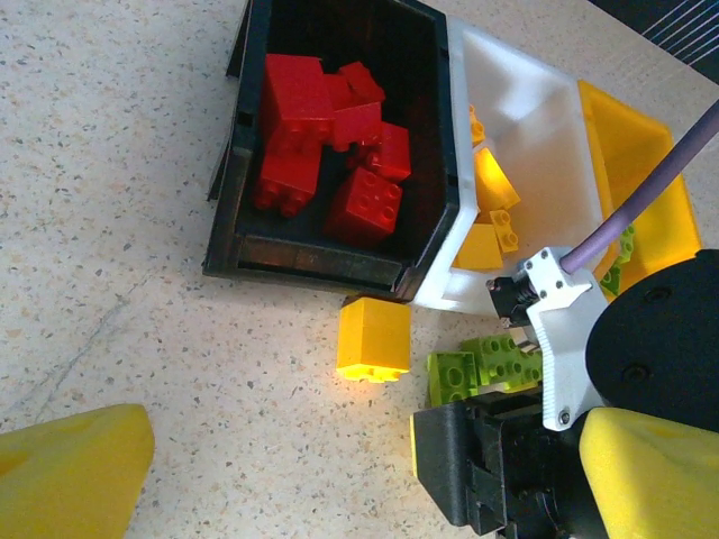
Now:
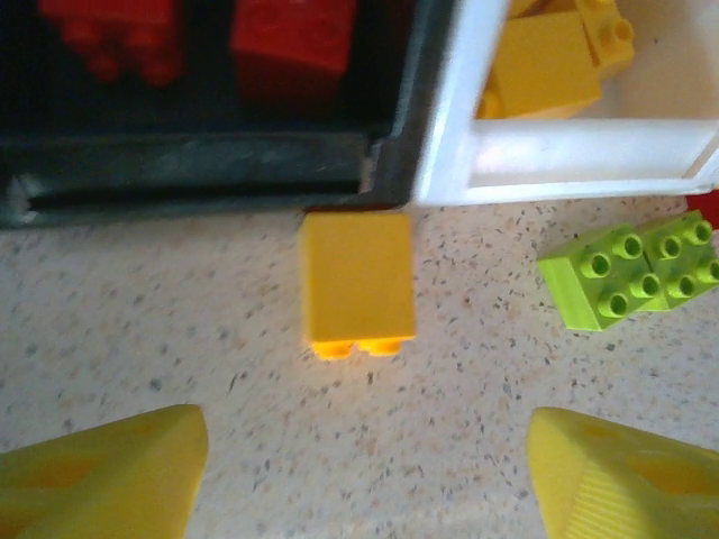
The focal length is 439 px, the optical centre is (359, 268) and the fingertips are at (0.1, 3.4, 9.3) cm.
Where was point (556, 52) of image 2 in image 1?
[483, 241]
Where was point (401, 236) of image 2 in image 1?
[406, 317]
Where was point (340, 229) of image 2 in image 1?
[379, 308]
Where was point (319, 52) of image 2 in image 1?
[383, 222]
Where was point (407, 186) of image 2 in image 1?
[412, 293]
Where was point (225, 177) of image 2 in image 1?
[331, 271]
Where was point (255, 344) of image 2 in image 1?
[309, 370]
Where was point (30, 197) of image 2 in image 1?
[241, 261]
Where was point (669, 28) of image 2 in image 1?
[533, 241]
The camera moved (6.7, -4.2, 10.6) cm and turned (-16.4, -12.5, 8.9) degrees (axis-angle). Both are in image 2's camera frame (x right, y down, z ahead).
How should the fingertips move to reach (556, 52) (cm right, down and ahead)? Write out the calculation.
In image 1: (483, 241)
Lens distortion: small
With the camera's turn undone = (483, 241) rotated by (16.4, 12.5, -8.9) degrees = (591, 68)
Shift in x = 591 - 556 = 35 px
Pixels from centre = 591 - 359 = 232 px
Depth = (focal length * move right - pixels from centre * move ahead) / shift = (439 * 6.7 - 232 * 10.6) / 35 = (2941.3 - 2459.2) / 35 = 482.1 / 35 = 13.8 cm
Right of the camera ≈ 6.2 cm
Down from the camera ≈ -7.0 cm
From the fingertips = (right, down, depth) - fingertips = (6.2, -7.0, 13.8) - (0.1, 3.4, 9.3) = (6.1, -10.4, 4.5) cm
Between the fingers? no
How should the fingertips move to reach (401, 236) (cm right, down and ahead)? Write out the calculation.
In image 1: (406, 317)
Lens distortion: small
With the camera's turn undone = (406, 317) rotated by (16.4, 12.5, -8.9) degrees = (506, 173)
Shift in x = 506 - 401 = 105 px
Pixels from centre = 506 - 359 = 147 px
Depth = (focal length * move right - pixels from centre * move ahead) / shift = (439 * 6.7 - 147 * 10.6) / 105 = (2941.3 - 1558.2) / 105 = 1383.1 / 105 = 13.2 cm
Right of the camera = (x - centre x) * depth / focal length = (401 - 359) * 13.2 / 439 = 1.3 cm
Down from the camera = (y - centre y) * depth / focal length = (236 - 268) * 13.2 / 439 = -1.0 cm
From the fingertips = (right, down, depth) - fingertips = (1.3, -1.0, 13.2) - (0.1, 3.4, 9.3) = (1.2, -4.4, 3.9) cm
Between the fingers? no
